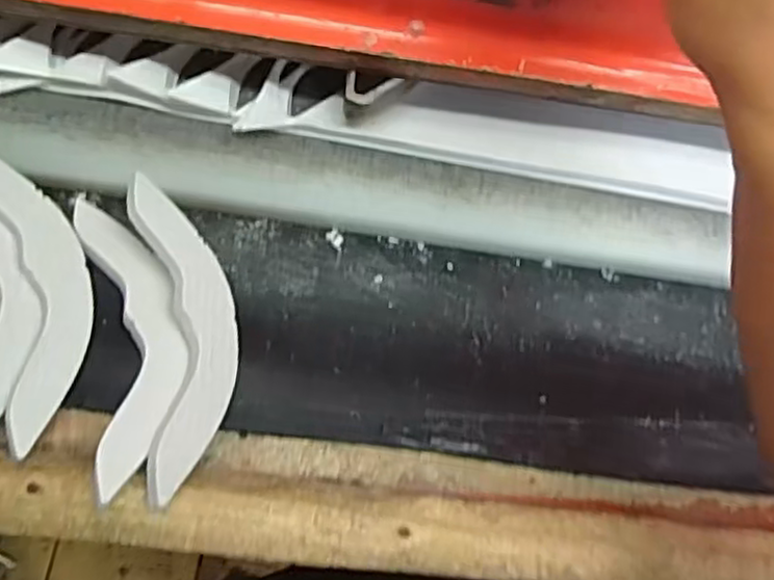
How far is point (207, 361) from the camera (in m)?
0.423
